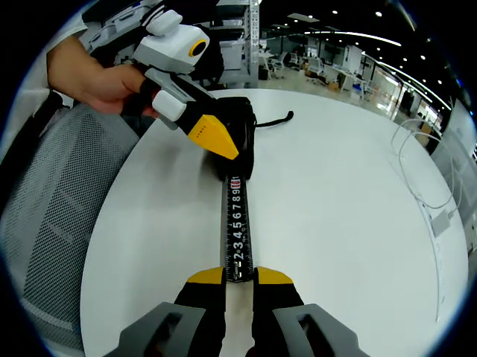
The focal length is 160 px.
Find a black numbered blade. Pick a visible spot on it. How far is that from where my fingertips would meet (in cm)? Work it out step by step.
Where the fingertips would meet: pixel (245, 260), depth ≈ 12.5 cm
Black numbered blade: pixel (239, 263), depth ≈ 11.2 cm
Forward = object depth − fingertip depth = 11.2 − 12.5 = -1.3 cm
Right of the fingertips ≈ -0.5 cm
Down from the fingertips ≈ -0.4 cm
Total distance = √(forward² + right² + down²) = √((-1.3)² + (-0.5)² + (-0.4)²) = 1.4 cm
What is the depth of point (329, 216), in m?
0.160
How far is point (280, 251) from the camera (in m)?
0.140
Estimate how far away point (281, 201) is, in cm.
17.8
